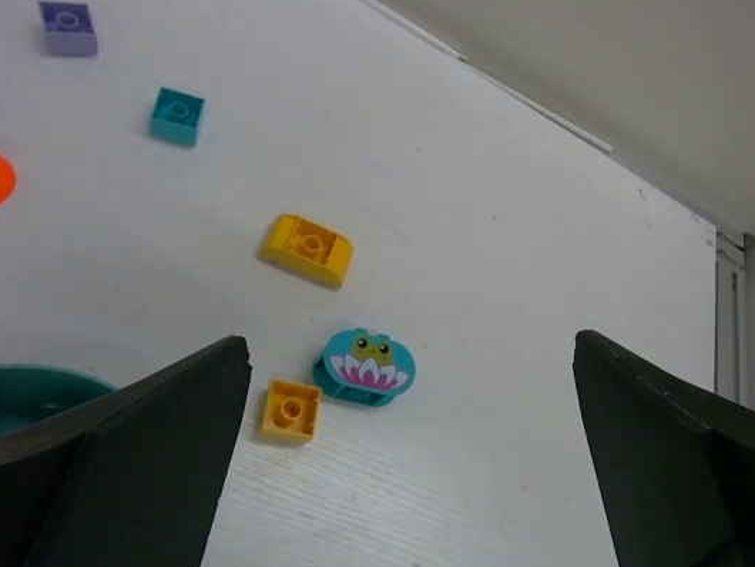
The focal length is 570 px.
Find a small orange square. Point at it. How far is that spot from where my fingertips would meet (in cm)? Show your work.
Where the fingertips would meet: at (410, 346), depth ≈ 14.9 cm
Small orange square: at (292, 403), depth ≈ 34.8 cm
Forward = object depth − fingertip depth = 34.8 − 14.9 = 19.9 cm
Right of the fingertips ≈ -8.0 cm
Down from the fingertips ≈ 6.2 cm
Straight-line distance = √(forward² + right² + down²) = √(19.9² + (-8.0)² + 6.2²) = 22.3 cm
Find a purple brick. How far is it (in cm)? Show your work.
Location: (67, 20)
Edges: (69, 3), (69, 54)
Size in pixels = 54 − 3 = 51 px
Real size ≈ 3.9 cm
Depth = focal length × real size / size in pixels = 570 × 3.9 / 51 = 43.6 cm
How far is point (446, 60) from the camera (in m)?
0.590
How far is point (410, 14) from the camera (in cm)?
61.1
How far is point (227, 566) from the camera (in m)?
0.311
